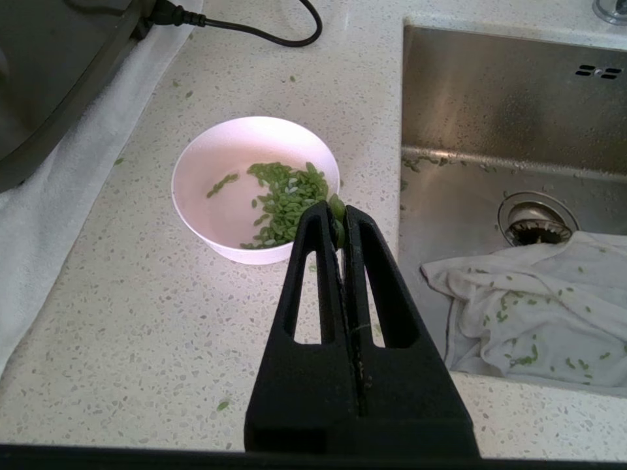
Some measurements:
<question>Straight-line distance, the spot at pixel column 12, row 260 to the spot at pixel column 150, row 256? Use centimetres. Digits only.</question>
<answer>10</answer>
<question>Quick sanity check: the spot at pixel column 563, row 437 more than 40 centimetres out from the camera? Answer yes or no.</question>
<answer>no</answer>
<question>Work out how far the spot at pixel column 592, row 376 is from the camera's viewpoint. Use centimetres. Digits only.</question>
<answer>46</answer>
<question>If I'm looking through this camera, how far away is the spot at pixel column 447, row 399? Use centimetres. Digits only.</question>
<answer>7</answer>
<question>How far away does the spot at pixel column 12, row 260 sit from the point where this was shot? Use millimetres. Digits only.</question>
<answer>297</answer>
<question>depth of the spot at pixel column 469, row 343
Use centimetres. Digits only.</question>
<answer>49</answer>
